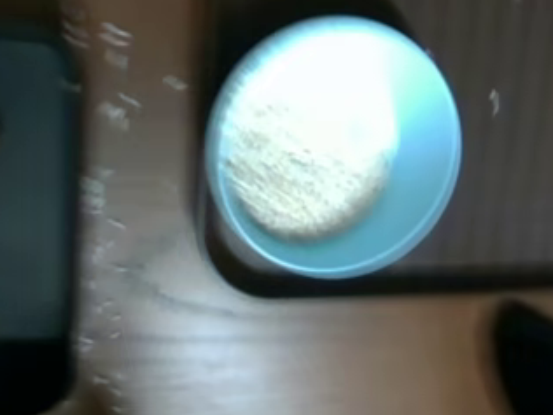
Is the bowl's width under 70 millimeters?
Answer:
no
